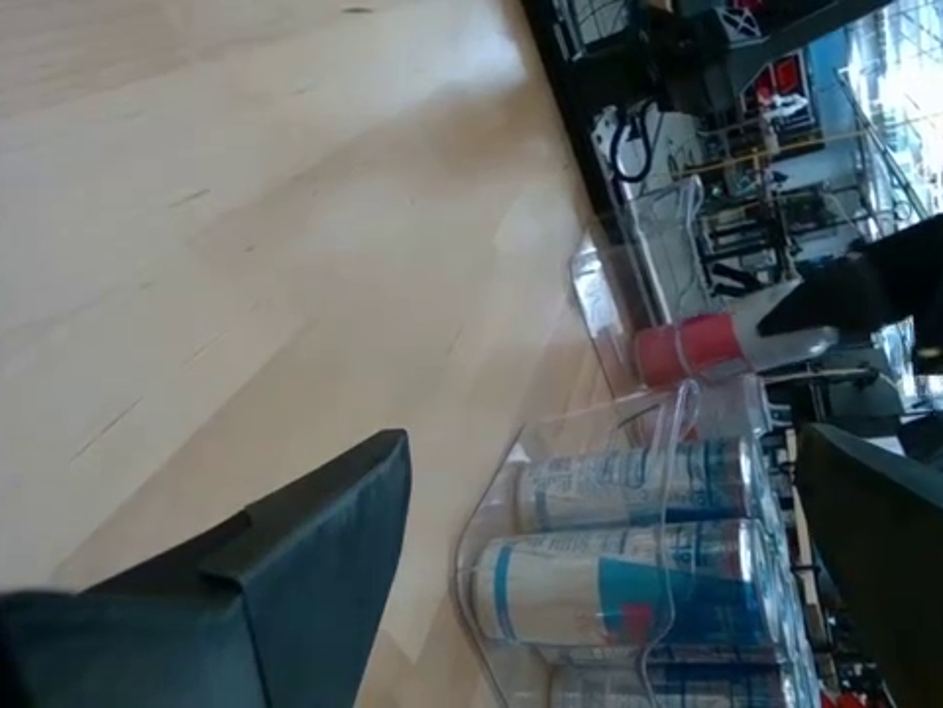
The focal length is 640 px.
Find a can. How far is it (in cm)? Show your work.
Location: (582, 590)
Endpoints: (622, 529), (631, 655)
Size in pixels = sqrt((631 - 622)^2 + (655 - 529)^2) = 126 px
Real size ≈ 5.4 cm
Distance = focal length * real size / size in pixels = 640 * 5.4 / 126 = 27.4 cm
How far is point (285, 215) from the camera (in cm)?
24.8
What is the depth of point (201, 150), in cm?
21.6
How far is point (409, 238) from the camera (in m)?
0.327
